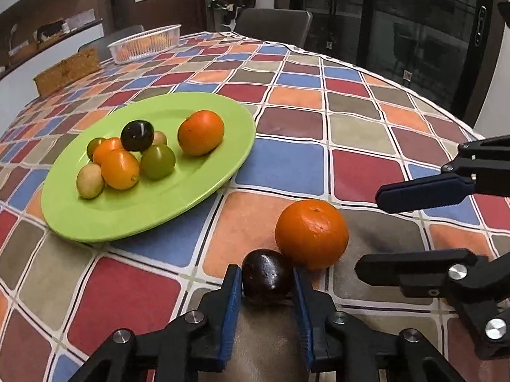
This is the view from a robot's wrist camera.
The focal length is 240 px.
**To reach the woven brown box at column 80, row 65, does the bigger mandarin at column 311, row 231 need to go left or right, judging by the image?**
left

**From the camera's point of view, does the woven brown box at column 80, row 65 need to move closer or farther to get to the bigger mandarin at column 311, row 231?**
closer

**Moving the green plate at column 115, row 215 so it sits at the woven brown box at column 80, row 65: farther from the camera, or closer to the camera?**
farther

**In the photo, is the bigger mandarin at column 311, row 231 right or left of the green plate at column 115, row 215?**
right

**which way should the white basket at column 131, row 49 move sideways to be horizontally centered in the image? one word please.**
right

**If the gripper fingers can only open to 5 cm, is the bigger mandarin at column 311, row 231 too wide to fit between them?**
no

**Against the green plate at column 115, row 215, is the woven brown box at column 80, row 65 down or up in the picture?**
up

**Relative to the camera, is the white basket at column 131, row 49 closer or farther than the bigger mandarin at column 311, row 231?**
farther

